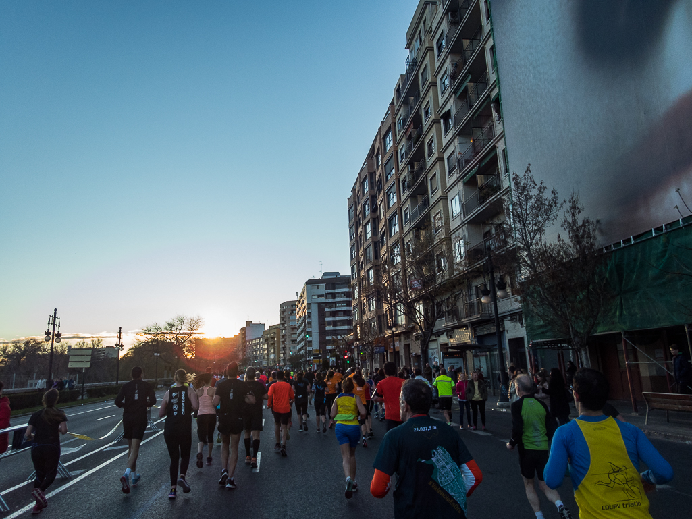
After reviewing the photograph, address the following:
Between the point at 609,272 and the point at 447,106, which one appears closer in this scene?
the point at 609,272

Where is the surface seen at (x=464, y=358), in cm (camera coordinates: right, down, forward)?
(798, 665, 3256)

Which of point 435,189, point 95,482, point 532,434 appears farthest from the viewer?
point 435,189

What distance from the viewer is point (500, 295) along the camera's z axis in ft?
66.1

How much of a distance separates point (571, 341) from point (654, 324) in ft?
10.1

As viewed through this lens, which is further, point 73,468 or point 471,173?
point 471,173

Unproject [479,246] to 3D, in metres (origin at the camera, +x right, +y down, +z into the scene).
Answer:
(7.98, -0.81, 28.78)

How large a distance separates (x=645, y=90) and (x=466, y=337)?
19418mm

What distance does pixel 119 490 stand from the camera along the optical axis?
295 inches

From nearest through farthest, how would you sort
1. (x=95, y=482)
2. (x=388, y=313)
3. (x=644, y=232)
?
(x=95, y=482) → (x=644, y=232) → (x=388, y=313)

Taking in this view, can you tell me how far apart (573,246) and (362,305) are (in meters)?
39.3

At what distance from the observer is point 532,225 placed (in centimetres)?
1844

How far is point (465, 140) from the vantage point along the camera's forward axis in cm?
3128

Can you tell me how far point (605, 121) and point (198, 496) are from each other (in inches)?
713

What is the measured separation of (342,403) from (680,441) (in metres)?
8.14

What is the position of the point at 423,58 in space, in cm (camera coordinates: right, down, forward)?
(613, -1588, 3806)

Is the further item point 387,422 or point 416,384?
point 387,422

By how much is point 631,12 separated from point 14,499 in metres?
21.3

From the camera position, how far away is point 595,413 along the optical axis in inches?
119

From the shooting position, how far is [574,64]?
19.6m

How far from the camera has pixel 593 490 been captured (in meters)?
2.85

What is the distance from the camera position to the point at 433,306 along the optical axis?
28.9 m

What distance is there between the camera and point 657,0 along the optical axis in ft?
50.8
